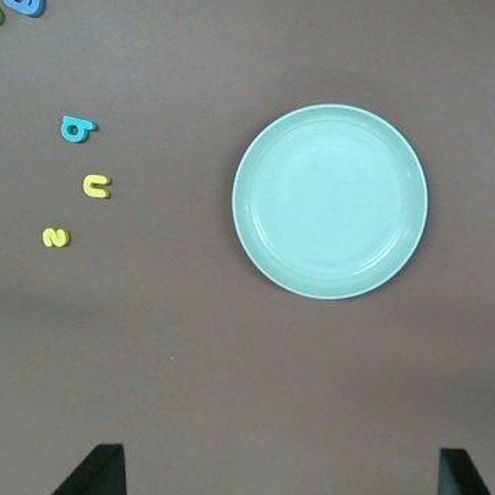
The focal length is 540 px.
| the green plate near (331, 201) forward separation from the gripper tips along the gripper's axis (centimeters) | 41 |
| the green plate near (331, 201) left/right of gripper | right |
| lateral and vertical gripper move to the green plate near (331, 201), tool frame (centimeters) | right 2, up 8 |
